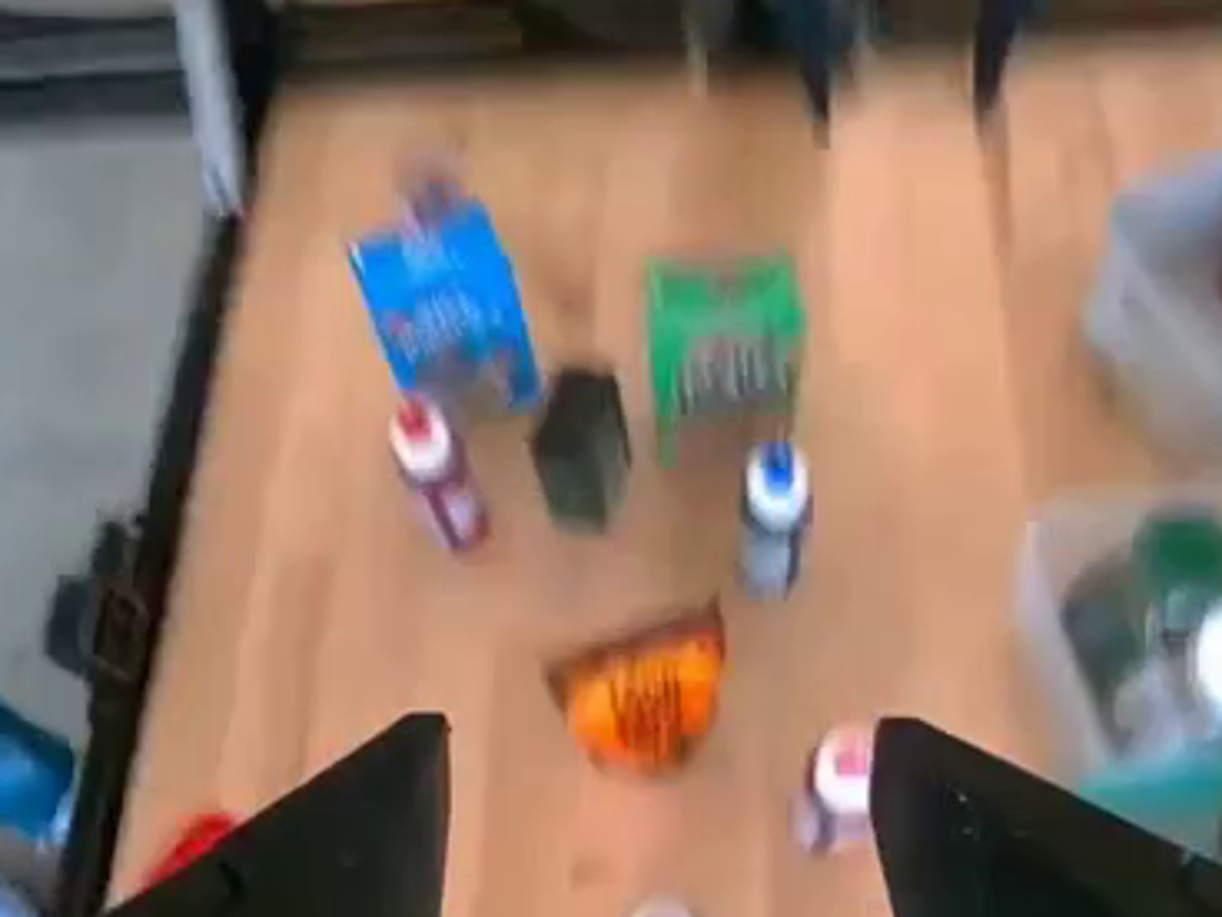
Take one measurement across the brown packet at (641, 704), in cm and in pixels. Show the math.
Real span ≈ 7.3 cm
Edges: (569, 731), (722, 676)
Span in pixels = √((722 - 569)² + (731 - 676)²) = 163 px
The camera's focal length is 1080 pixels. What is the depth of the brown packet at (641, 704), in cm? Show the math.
Distance = focal length × real span / span in pixels = 1080 × 7.3 / 163 = 48.4 cm
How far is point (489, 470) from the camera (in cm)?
61.7
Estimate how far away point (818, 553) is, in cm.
57.3
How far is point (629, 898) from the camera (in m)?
0.51
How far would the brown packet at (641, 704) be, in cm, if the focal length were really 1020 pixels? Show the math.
Distance = focal length × real span / span in pixels = 1020 × 7.3 / 163 = 45.7 cm
